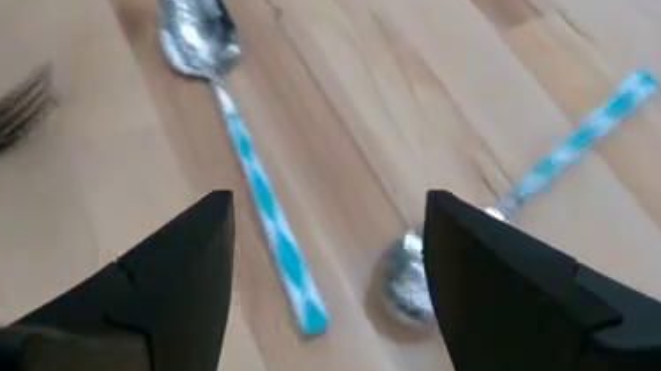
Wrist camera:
Input: Left or right: which way must the jaws travel to line up with the spoon at x=235, y=133?
Output: Left
Input: How far should the end effector advance along its axis to be level with the spoon at x=235, y=133? In cm, please.
Output: 14.5 centimeters
